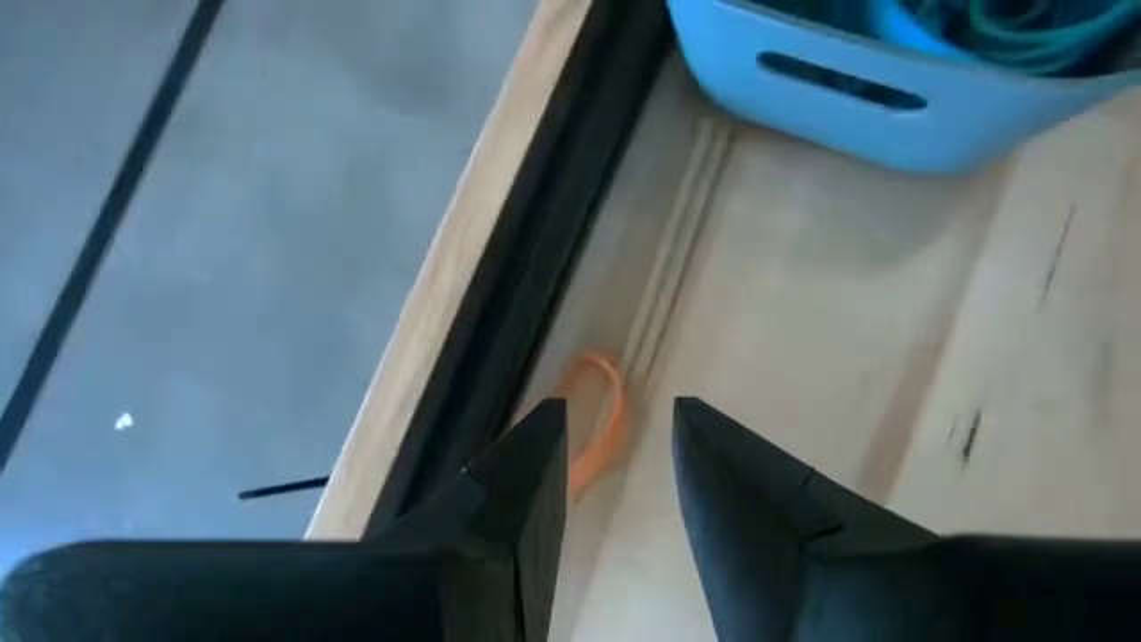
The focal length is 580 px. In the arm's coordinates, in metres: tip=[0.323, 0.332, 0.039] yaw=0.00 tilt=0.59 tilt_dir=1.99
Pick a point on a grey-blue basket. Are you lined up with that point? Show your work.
Grey-blue basket: at (892, 90)
Spot straight below the gripper: (658, 427)
Gap right in the image ≈ 0.053 m
Gap up in the image ≈ 0.065 m
Image right, in the arm's axes = (cos(yaw), sin(yaw)) = (cos(0.00), sin(0.00)) = (1.000, 0.000)
Image up, in the arm's axes = (-sin(yaw), cos(yaw)) = (0.000, 1.000)
Move = gap right × image right + gap up × image up = 0.053 × (1.000, 0.000) + 0.065 × (0.000, 1.000) = (0.053, 0.065) m
New position = tip + move = (0.323, 0.332) + (0.053, 0.065) = (0.376, 0.397) m
Length of the move = √(0.053² + 0.065²) = 0.084 m
Lined up (within 0.02 m)? 0.084 ≥ 0.02, so no
